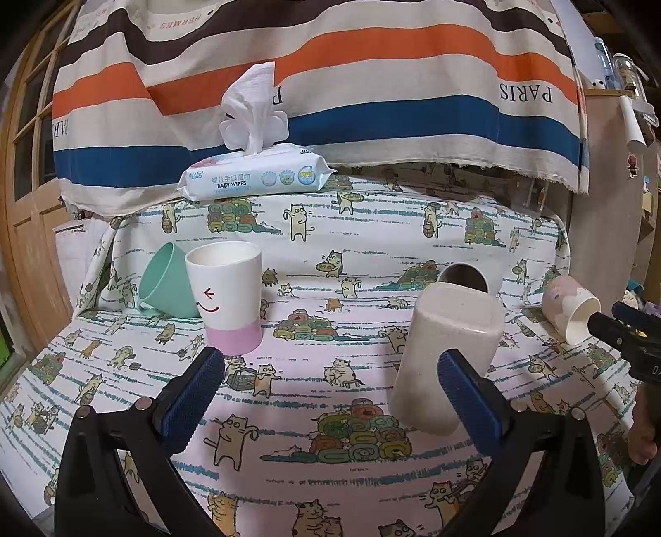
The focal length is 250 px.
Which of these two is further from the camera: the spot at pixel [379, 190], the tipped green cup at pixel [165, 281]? The spot at pixel [379, 190].
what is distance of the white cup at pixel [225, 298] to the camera Approx. 21.5 centimetres.
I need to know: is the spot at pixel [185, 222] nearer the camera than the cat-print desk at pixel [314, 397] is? Nope.
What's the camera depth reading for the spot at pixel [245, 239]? Approx. 34.2 centimetres.
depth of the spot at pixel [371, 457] Approx. 14.8 centimetres.
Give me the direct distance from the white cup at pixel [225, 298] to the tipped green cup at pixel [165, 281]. Approx. 11.1 centimetres.
